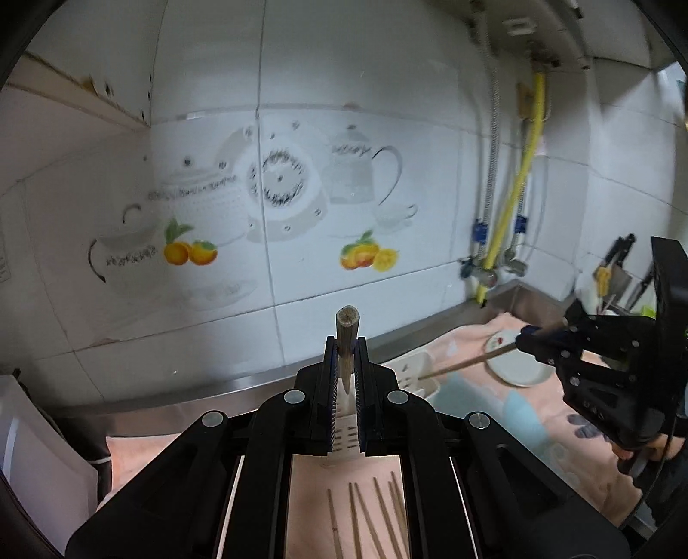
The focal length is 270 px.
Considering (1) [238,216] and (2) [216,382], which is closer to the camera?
(1) [238,216]

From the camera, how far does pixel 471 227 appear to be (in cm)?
47.5

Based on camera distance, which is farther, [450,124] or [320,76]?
[450,124]

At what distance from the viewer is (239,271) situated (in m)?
0.305

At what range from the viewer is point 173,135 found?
0.674ft

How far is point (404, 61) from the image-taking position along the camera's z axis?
280 millimetres

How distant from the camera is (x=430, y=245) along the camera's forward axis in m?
0.439

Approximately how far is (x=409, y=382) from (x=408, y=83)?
459mm

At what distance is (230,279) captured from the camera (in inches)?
11.93

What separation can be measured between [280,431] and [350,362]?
0.062 m

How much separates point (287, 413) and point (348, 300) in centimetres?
33.2

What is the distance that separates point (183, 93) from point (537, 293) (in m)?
0.835

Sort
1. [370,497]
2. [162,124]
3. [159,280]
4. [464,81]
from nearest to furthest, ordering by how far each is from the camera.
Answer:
[162,124] → [159,280] → [370,497] → [464,81]

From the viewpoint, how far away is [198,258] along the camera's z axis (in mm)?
273

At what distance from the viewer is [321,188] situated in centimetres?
31.2

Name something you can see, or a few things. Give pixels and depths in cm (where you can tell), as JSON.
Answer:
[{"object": "holder", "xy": [413, 374], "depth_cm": 39.1}, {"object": "wooden chopstick", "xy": [346, 327]}]

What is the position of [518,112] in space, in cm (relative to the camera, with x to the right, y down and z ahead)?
(39.6, -38.2, 42.2)

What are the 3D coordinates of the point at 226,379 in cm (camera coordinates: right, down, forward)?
(-18.2, 15.5, 35.3)
